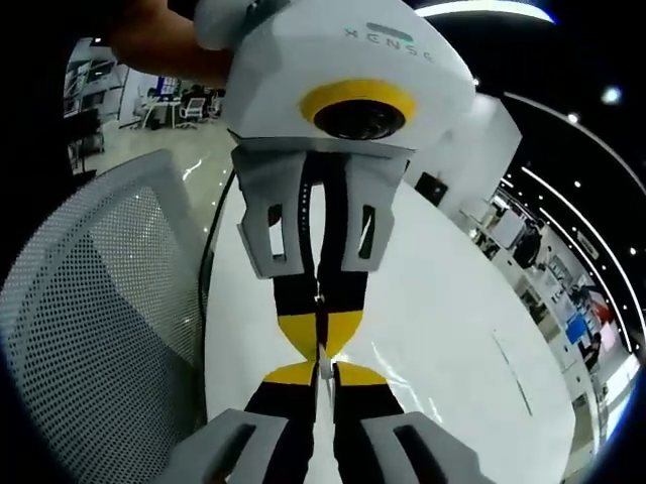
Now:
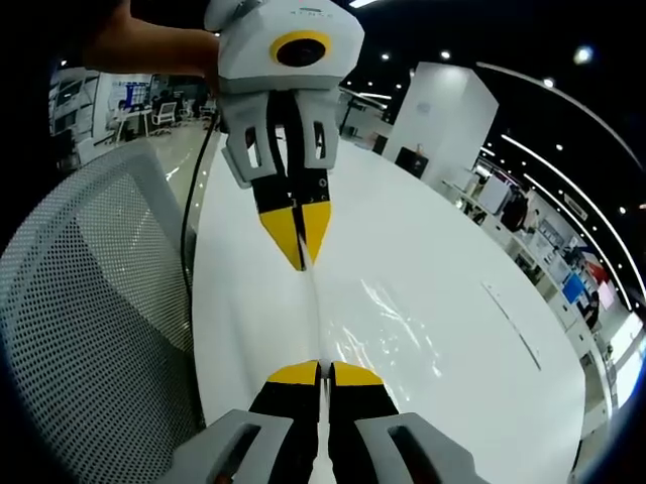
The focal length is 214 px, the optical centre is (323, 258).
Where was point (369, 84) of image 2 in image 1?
hidden
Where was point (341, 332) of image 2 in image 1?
hidden
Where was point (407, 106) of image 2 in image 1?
hidden
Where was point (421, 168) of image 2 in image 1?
[439, 196]
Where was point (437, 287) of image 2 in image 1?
[444, 330]
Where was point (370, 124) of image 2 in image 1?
hidden
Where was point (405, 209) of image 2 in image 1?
[422, 242]
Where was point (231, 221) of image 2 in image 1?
hidden
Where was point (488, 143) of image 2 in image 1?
[508, 175]
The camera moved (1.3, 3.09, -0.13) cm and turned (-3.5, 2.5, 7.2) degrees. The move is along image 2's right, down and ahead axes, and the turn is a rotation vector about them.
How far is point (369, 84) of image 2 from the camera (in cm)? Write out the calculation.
Match in image 1: hidden, so can't triangulate
Depth ≈ 386.9 cm
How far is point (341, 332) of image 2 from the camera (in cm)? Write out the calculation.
Match in image 1: hidden, so can't triangulate
Depth ≈ 22.7 cm
